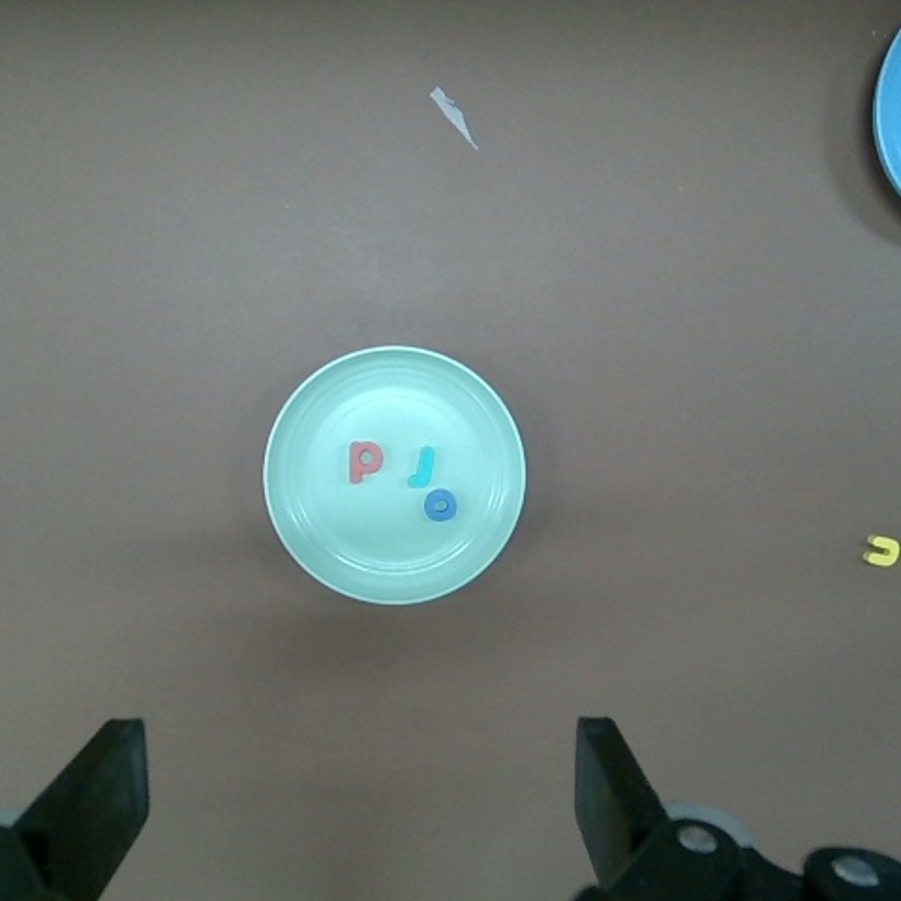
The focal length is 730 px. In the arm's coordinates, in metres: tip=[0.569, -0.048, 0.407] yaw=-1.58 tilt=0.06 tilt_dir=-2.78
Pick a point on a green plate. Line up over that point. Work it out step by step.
Green plate: at (393, 477)
Going straight down, the gripper lands at: (385, 464)
Gap right in the image ≈ 0.006 m
Gap up in the image ≈ -0.011 m
Image right, in the arm's axes = (cos(yaw), sin(yaw)) = (cos(-1.58), sin(-1.58)) = (-0.009, -1.000)
Image up, in the arm's axes = (-sin(yaw), cos(yaw)) = (1.000, -0.009)
Move = gap right × image right + gap up × image up = 0.006 × (-0.009, -1.000) + (-0.011) × (1.000, -0.009) = (-0.011, -0.006) m
Goal = tip + move = (0.569, -0.048) + (-0.011, -0.006) = (0.558, -0.054) m
Length of the move = √((-0.011)² + (-0.006)²) = 0.013 m
Lined up before the move (within 0.02 m)? 0.013 < 0.02, so yes
